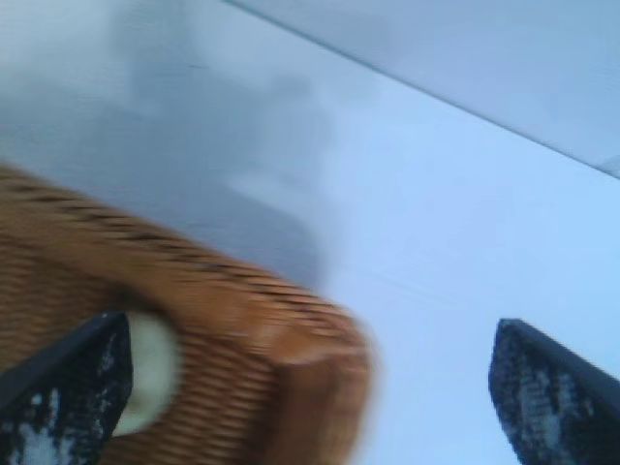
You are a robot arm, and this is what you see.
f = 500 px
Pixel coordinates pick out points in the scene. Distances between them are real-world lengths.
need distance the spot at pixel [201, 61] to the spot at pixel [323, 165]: Approx. 10.5 centimetres.
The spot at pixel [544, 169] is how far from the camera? Approx. 30.8 centimetres.
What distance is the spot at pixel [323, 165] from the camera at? Approx. 31.1 centimetres.
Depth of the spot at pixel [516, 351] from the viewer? Approx. 10.9 centimetres.
